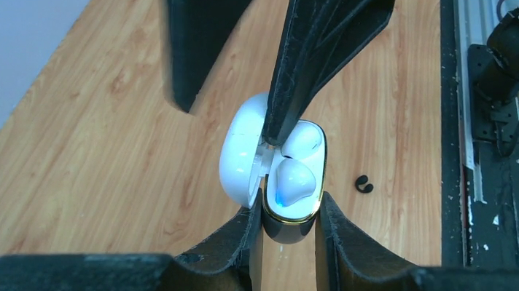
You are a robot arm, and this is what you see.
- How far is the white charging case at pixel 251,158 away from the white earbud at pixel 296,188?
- 2 centimeters
